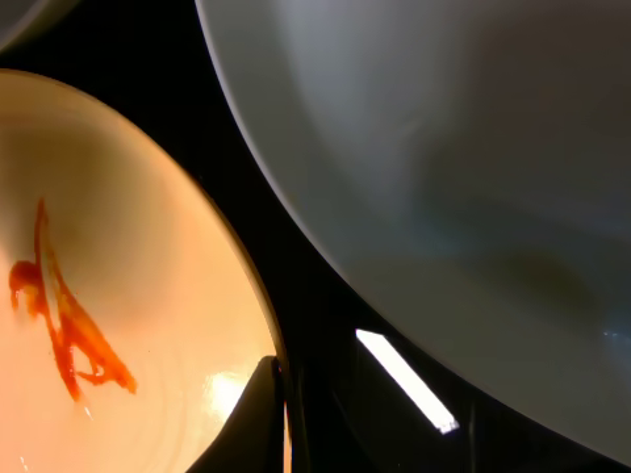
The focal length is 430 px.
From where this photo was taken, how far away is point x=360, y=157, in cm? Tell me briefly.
Point x=360, y=157 lies at roughly 9.5 centimetres from the camera.
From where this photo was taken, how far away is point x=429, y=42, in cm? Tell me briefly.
Point x=429, y=42 lies at roughly 8.5 centimetres from the camera.
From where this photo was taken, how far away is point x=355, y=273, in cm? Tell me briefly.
Point x=355, y=273 lies at roughly 9.7 centimetres from the camera.
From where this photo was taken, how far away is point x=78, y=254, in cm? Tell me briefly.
Point x=78, y=254 lies at roughly 12.4 centimetres from the camera.
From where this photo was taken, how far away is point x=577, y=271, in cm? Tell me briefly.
Point x=577, y=271 lies at roughly 9.0 centimetres from the camera.
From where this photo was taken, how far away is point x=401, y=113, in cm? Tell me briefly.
Point x=401, y=113 lies at roughly 9.1 centimetres from the camera.
